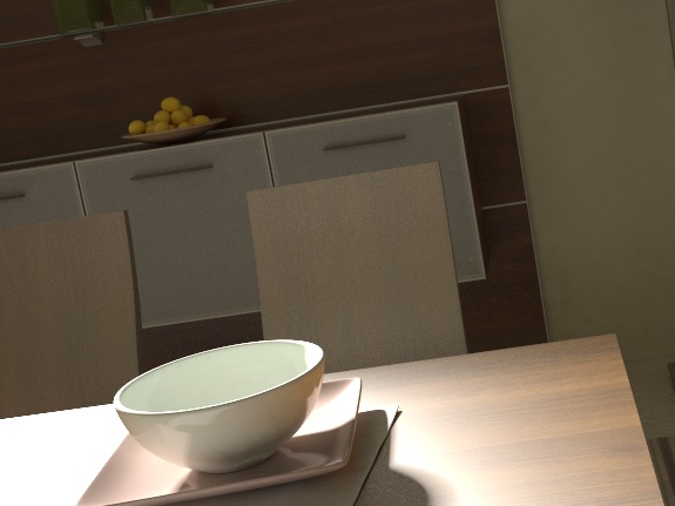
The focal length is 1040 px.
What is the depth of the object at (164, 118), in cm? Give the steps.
Endpoints: (128, 132), (209, 117)
Real size ≈ 27.0 cm
Size in pixels = √((209 - 128)² + (132 - 117)²) = 82 px
Distance = focal length × real size / size in pixels = 1040 × 27.0 / 82 = 342.4 cm
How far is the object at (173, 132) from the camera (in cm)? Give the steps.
Endpoints: (122, 139), (225, 119)
Real size ≈ 34.4 cm
Size in pixels = √((225 - 122)² + (139 - 119)²) = 105 px
Distance = focal length × real size / size in pixels = 1040 × 34.4 / 105 = 340.7 cm
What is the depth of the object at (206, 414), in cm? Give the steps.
Endpoints: (116, 412), (324, 363)
Real size ≈ 24.2 cm
Size in pixels = √((324 - 116)² + (412 - 363)²) = 214 px
Distance = focal length × real size / size in pixels = 1040 × 24.2 / 214 = 117.6 cm
